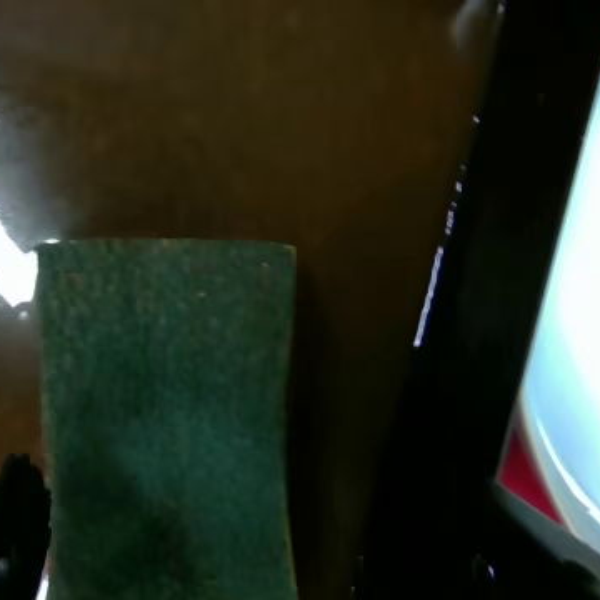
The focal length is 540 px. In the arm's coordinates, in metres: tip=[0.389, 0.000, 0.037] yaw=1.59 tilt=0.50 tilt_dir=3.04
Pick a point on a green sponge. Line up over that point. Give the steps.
Green sponge: at (169, 419)
Spot straight below the gripper: (234, 469)
Offset right in the image: about -0.014 m
Offset up in the image: about 0.010 m
Image right, in the arm's axes = (cos(yaw), sin(yaw)) = (cos(1.59), sin(1.59)) = (-0.019, 1.000)
Image up, in the arm's axes = (-sin(yaw), cos(yaw)) = (-1.000, -0.019)
Move = offset right * image right + offset up * image up = -0.014 * (-0.019, 1.000) + 0.010 * (-1.000, -0.019) = (-0.010, -0.014) m
New position = tip + move = (0.389, 0.000) + (-0.010, -0.014) = (0.379, -0.014) m
Length of the move = sqrt((-0.010)^2 + (-0.014)^2) = 0.017 m
Lined up before the move (within 0.02 m)? 0.017 < 0.02, so yes
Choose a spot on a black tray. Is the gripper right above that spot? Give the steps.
Black tray: at (212, 134)
Spot straight below the gripper: (234, 469)
Offset right in the image: about -0.005 m
Offset up in the image: about 0.079 m
Image right, in the arm's axes = (cos(yaw), sin(yaw)) = (cos(1.59), sin(1.59)) = (-0.019, 1.000)
Image up, in the arm's axes = (-sin(yaw), cos(yaw)) = (-1.000, -0.019)
Move = offset right * image right + offset up * image up = -0.005 * (-0.019, 1.000) + 0.079 * (-1.000, -0.019) = (-0.079, -0.007) m
New position = tip + move = (0.389, 0.000) + (-0.079, -0.007) = (0.310, -0.007) m
Length of the move = sqrt((-0.079)^2 + (-0.007)^2) = 0.079 m
Lined up (within 0.02 m)? 0.079 >= 0.02, so no
